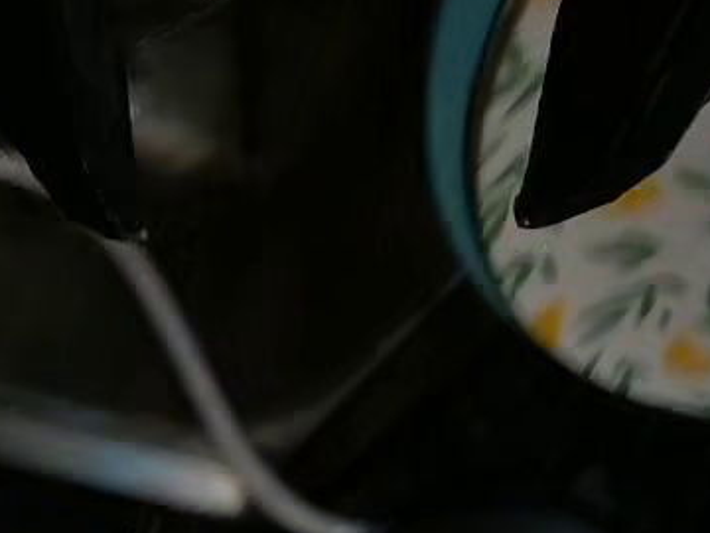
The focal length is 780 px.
Identify whichever of the spot at (561, 524) and the spot at (626, 160) lies farther from the camera. Answer: the spot at (561, 524)
How far does the camera sit from the spot at (606, 472)? Answer: 30.2 cm
What distance separates the plate at pixel (659, 297) from the camera? Answer: 20.4 cm
